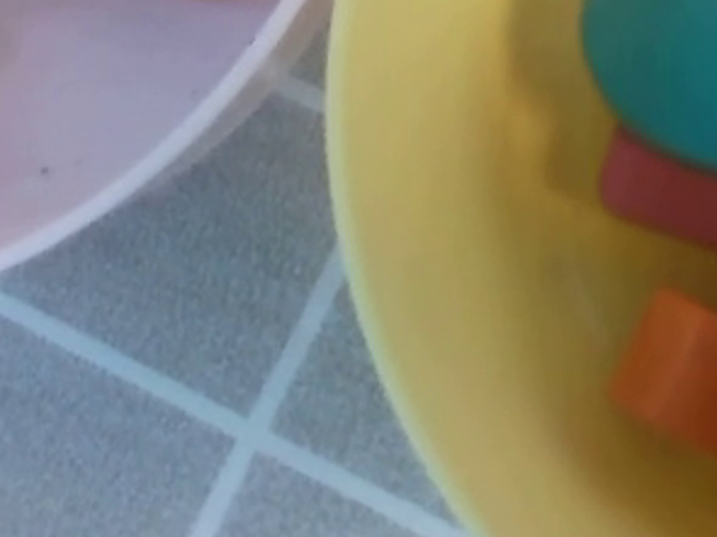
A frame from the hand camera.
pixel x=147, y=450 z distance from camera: 180 millimeters.
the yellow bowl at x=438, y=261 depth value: 142 millimeters.
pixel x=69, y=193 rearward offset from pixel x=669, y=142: 30 millimeters.
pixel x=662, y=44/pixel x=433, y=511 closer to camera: Pixel x=662, y=44.
